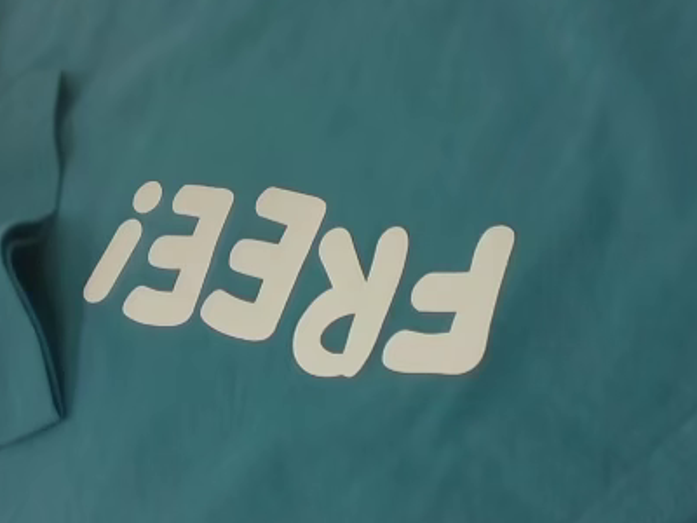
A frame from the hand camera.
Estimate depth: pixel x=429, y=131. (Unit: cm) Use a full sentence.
The z-distance from the camera to pixel x=429, y=131 is 33.9 cm.
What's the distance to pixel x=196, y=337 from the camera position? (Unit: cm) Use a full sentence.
The camera is separated from pixel x=196, y=337 by 35.9 cm.
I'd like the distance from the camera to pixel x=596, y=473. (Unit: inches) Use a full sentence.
Pixel x=596, y=473 has a depth from the camera of 10.4 in.
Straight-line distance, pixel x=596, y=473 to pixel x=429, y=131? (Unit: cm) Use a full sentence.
The direct distance between pixel x=596, y=473 and pixel x=429, y=131 works out to 12.6 cm.
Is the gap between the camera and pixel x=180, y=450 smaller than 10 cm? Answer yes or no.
no
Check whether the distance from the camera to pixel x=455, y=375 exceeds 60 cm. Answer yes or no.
no
